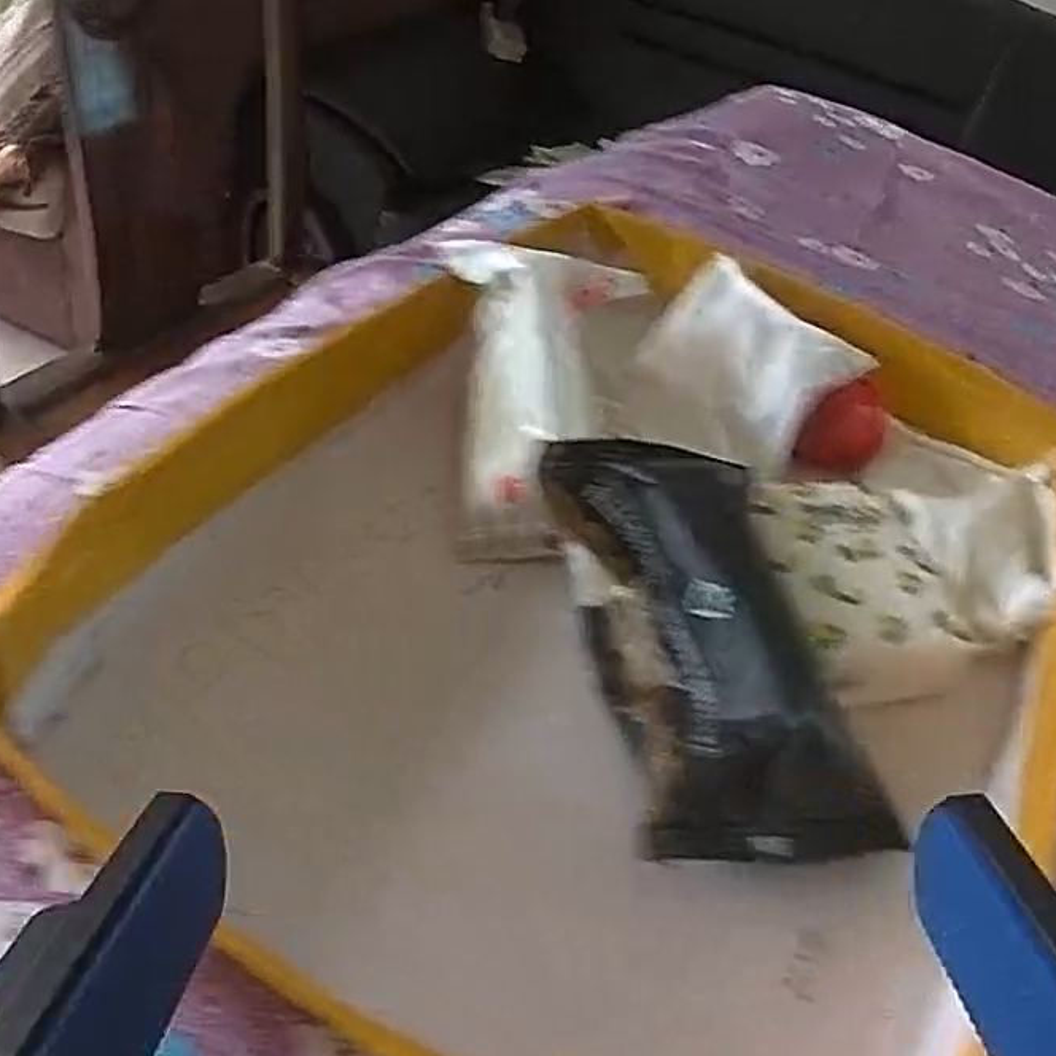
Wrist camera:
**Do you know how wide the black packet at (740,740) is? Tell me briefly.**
2.1 inches or so.

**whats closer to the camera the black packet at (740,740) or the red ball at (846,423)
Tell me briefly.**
The black packet, by the look of it.

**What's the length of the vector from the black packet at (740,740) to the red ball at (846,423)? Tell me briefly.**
~6.4 inches

